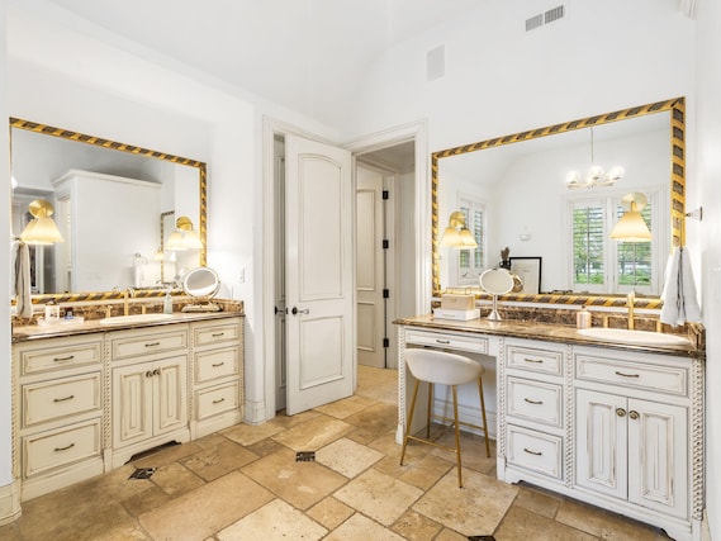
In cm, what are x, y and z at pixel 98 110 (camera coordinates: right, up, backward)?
(-201, 122, -286)

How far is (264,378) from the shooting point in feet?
10.6

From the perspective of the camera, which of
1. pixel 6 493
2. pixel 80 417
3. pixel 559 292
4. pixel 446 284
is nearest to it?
pixel 6 493

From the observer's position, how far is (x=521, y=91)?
2806 millimetres

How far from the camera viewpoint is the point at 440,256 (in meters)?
3.20

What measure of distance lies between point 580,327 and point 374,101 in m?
2.56

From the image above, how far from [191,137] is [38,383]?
2.31 meters

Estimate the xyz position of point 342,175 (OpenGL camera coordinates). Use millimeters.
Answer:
(-181, 929, -3761)

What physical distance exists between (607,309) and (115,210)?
3.59m

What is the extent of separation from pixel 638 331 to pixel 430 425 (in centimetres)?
156

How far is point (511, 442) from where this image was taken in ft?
7.68

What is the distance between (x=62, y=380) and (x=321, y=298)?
198 cm

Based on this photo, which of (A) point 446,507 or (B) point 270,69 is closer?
(A) point 446,507

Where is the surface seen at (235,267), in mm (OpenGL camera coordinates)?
(-1097, 22, -3304)

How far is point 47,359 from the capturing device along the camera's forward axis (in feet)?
6.98

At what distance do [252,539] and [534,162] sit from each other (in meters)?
2.83

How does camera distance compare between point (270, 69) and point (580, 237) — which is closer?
point (580, 237)

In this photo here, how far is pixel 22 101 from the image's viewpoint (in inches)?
97.0

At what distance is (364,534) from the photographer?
186 centimetres

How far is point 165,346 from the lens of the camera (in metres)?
2.69

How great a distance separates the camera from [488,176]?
2.98 m

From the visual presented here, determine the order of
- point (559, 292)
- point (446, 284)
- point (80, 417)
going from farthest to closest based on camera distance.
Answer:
point (446, 284) → point (559, 292) → point (80, 417)

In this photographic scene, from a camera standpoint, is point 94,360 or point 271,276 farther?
point 271,276
